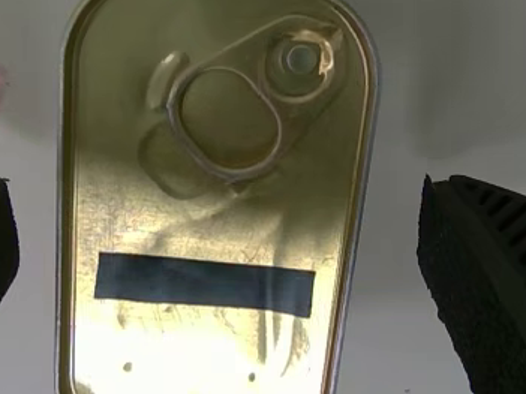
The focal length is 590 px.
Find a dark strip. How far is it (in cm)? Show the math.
Location: (203, 283)
Edge pixels: (96, 274), (311, 293)
Apparent size = sqrt((311 - 96)**2 + (293 - 274)**2) = 216 px
Actual size ~ 4.2 cm
Depth = focal length * actual size / apparent size = 590 * 4.2 / 216 = 11.5 cm
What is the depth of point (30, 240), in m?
0.168
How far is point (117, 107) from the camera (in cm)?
10.7
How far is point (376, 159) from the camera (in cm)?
15.8
